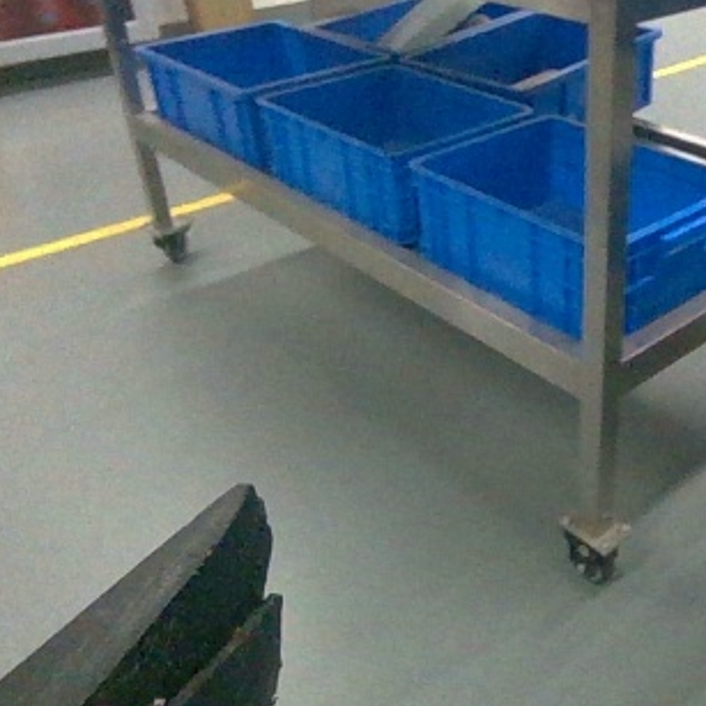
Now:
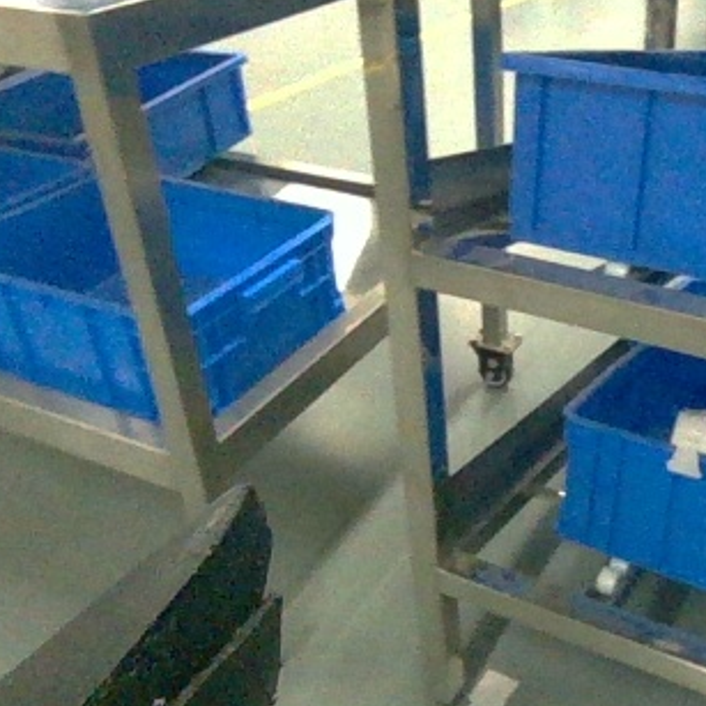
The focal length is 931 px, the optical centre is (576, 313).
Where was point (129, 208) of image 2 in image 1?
[607, 147]
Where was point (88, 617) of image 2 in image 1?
on the gripper
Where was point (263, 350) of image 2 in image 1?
[665, 292]
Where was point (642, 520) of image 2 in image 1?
out of view
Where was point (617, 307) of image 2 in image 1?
out of view
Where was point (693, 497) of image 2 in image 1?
out of view
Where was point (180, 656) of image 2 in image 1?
on the gripper
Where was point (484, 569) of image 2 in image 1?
out of view
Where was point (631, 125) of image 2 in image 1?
out of view
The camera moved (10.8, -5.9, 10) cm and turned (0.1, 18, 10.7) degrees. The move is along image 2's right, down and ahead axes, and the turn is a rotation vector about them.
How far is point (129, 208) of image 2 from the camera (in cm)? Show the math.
Match in image 1: (607, 147)
Lens distortion: small
Without the rotation = (607, 147) rotated by (-0.1, -18, -10.7) degrees = (276, 166)
Parallax in x = 276 - 129 = 147 px
Pixels from centre = 276 - 576 = -300 px
Depth = (focal length * move right - pixels from centre * move ahead) / parallax = (931 * 10.8 - (-300) * 10) / 147 = (10054.8 - (-3000)) / 147 = 13054.8 / 147 = 88.8 cm
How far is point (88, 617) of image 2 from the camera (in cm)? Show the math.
Match in image 1: it moves with the camera, so can't triangulate
Depth by eye: about 8.4 cm
